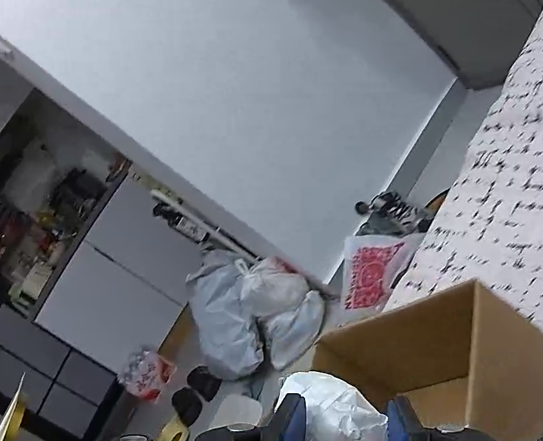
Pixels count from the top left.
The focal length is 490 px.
The camera sees the surface at <390, 184> at a depth of 1537 mm.
The surface at <27, 303> lies at roughly 2340 mm from the camera.
From the camera, the surface at <29, 24> is more distant than the surface at <470, 234> by 734 mm.
The surface at <461, 417> is at a depth of 315 mm.
The actual distance between the surface at <470, 234> and the surface at <29, 24> is close to 1258 mm.
Relative to the camera, the surface at <243, 78> sits at a depth of 1390 mm.
The distance of the surface at <243, 78> from the surface at <22, 402> is about 1057 mm.
From where the picture was taken, the surface at <22, 402> is about 597 mm away.
